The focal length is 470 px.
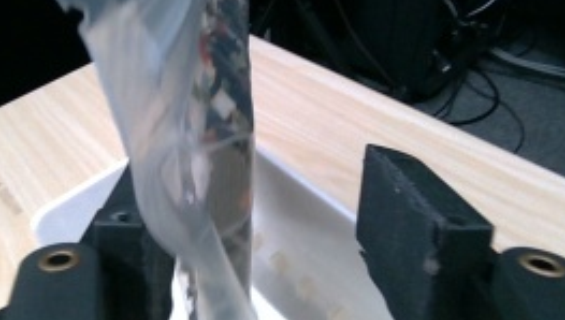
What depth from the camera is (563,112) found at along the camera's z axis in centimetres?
147.2

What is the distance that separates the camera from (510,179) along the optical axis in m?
0.367

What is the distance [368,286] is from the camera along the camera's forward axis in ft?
0.805

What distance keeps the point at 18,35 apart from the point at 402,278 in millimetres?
933

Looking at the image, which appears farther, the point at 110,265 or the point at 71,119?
the point at 71,119

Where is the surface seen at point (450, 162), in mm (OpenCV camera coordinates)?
(129, 1, 382)

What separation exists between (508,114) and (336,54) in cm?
53.9

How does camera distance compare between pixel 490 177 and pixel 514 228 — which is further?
pixel 490 177

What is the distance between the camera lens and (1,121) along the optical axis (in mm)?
443

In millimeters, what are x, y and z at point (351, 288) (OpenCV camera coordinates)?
(36, 69, 258)

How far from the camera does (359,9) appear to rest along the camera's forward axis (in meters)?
1.430

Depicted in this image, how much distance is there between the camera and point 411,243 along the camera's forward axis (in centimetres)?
8.2

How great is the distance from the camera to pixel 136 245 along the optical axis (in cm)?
7.0

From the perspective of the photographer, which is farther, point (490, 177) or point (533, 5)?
point (533, 5)

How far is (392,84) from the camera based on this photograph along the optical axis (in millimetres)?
1517

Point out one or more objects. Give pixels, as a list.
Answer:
- bag [185, 123]

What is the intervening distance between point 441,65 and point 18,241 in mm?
1357

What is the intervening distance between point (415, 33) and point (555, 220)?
3.649 ft
